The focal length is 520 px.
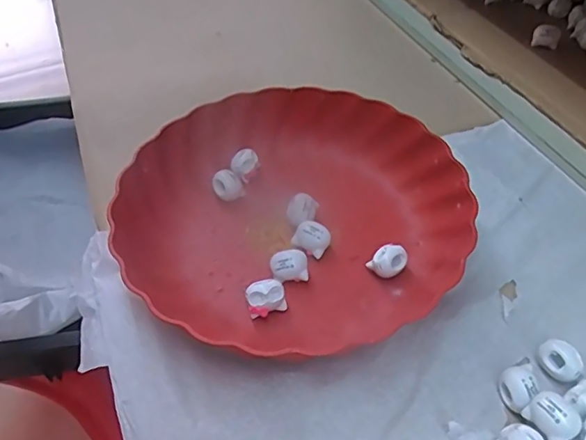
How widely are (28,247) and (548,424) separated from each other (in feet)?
2.294

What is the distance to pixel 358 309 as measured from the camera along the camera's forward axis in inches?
13.78

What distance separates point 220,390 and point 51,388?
0.518 meters

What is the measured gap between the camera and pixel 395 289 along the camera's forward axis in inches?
14.17

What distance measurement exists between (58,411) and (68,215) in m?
0.686

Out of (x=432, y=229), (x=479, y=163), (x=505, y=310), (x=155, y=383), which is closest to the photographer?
(x=155, y=383)

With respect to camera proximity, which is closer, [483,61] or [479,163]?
[479,163]

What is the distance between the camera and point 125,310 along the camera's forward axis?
0.337 metres

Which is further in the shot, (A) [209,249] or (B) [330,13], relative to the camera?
(B) [330,13]

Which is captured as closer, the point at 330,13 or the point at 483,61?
the point at 483,61

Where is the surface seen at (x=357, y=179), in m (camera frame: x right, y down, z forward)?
(0.054, -0.034, 0.437)

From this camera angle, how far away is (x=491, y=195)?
411 mm

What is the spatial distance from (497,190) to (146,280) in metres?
0.278

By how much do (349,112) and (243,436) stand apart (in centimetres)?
27.3

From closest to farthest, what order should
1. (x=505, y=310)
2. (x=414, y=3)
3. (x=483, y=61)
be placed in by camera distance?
(x=505, y=310), (x=483, y=61), (x=414, y=3)

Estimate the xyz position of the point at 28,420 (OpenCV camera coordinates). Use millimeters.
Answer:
(-620, 470, 1216)

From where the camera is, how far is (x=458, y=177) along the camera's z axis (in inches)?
14.72

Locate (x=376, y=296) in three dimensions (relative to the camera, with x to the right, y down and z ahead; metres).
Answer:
(0.057, 0.053, 0.356)

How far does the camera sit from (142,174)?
396 millimetres

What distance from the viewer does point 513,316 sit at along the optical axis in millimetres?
338

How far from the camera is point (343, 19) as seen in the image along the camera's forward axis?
65.7 centimetres

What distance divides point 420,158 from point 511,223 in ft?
0.280

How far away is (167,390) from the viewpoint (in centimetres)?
30.1
